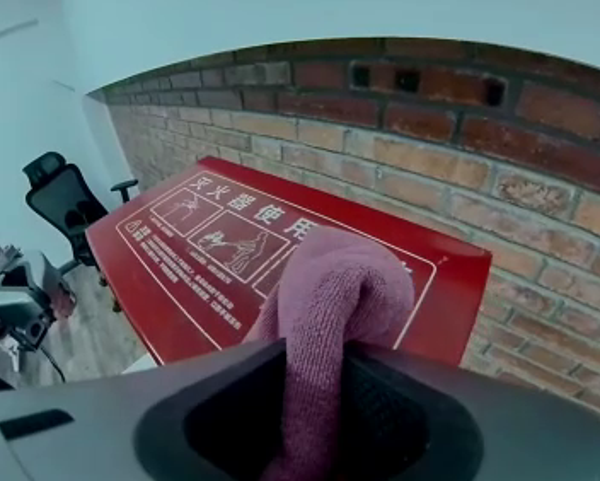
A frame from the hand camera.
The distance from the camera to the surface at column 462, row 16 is 13 centimeters.
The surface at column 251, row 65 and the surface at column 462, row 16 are 47 centimeters apart.
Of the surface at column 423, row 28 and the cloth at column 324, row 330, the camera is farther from the surface at column 423, row 28.
